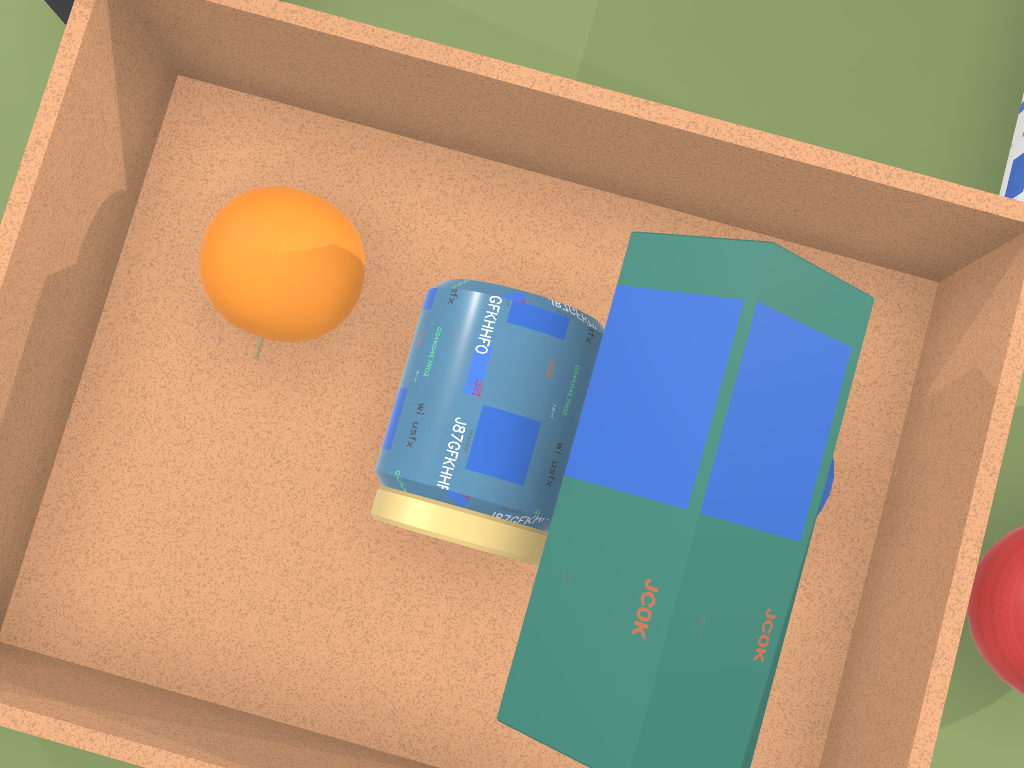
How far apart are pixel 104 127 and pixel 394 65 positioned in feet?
0.44

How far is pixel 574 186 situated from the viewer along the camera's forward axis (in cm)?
63.0

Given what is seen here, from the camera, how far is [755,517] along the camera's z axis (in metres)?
0.49

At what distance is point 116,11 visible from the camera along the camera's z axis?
21.34 inches

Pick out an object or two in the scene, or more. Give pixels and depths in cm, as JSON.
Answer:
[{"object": "jar", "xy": [486, 417], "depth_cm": 53.1}]

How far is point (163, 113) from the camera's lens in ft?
2.07

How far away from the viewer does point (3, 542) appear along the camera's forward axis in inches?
22.81

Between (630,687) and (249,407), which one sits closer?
(630,687)

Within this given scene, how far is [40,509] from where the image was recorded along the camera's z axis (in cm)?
61.2

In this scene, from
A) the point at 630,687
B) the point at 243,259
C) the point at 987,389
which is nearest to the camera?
the point at 630,687

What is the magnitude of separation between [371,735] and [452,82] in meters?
0.30

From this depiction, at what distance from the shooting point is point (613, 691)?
475 millimetres

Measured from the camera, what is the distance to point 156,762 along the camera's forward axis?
48.5cm

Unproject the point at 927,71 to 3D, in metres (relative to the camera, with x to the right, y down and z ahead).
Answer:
(0.206, -0.155, 0.641)

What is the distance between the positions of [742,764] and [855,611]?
0.430ft

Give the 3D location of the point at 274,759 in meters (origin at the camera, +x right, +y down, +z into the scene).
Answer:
(-0.096, 0.151, 0.521)

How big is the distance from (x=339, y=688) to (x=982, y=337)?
0.33 m
